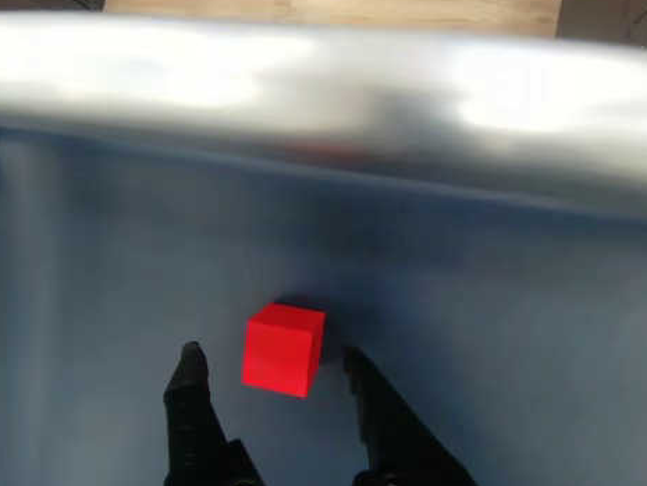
How far is the red cube at column 284, row 348 from me, looking through this camera? No need to be exact.
It's roughly 127 millimeters from the lens.
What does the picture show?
A robot gripper's two black fingers are positioned on either side of a red cube on a blue-grey surface beside a shiny metallic rim.
From this vantage point, how far off is the spot at pixel column 102, row 347? No need to be exact.
It's 178 millimeters away.
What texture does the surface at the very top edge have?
Light wood grain
Please report the distance between the lens and the spot at pixel column 349, row 457. No need to be exact.
149 millimeters or so.
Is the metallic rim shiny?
Yes, it reflects light.
